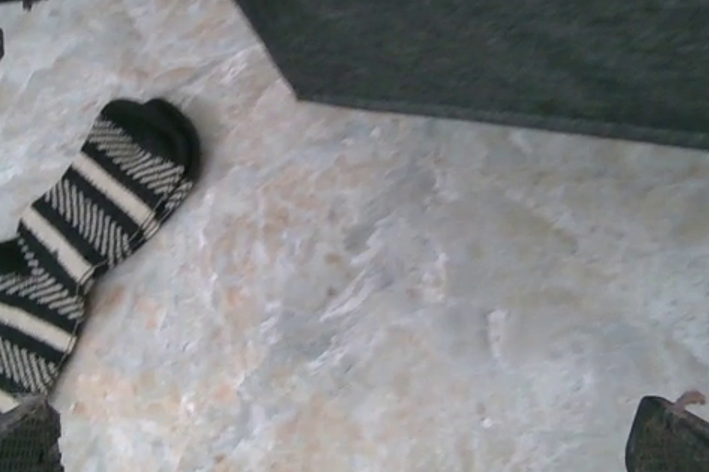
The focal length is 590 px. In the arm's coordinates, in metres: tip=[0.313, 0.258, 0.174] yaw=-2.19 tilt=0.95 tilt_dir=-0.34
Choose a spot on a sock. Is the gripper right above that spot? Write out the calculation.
Sock: at (134, 173)
Spot straight below the gripper: (490, 470)
Error right in the image ≈ -0.187 m
Error up in the image ≈ 0.165 m
Image right, in the arm's axes = (cos(yaw), sin(yaw)) = (cos(-2.19), sin(-2.19)) = (-0.580, -0.814)
Image up, in the arm's axes = (-sin(yaw), cos(yaw)) = (0.814, -0.580)
Move = error right × image right + error up × image up = -0.187 × (-0.580, -0.814) + 0.165 × (0.814, -0.580) = (0.243, 0.057) m
Goal = tip + move = (0.313, 0.258) + (0.243, 0.057) = (0.556, 0.315) m
Distance to move = √(0.243² + 0.057²) = 0.250 m
Lined up (within 0.02 m)? 0.250 ≥ 0.02, so no
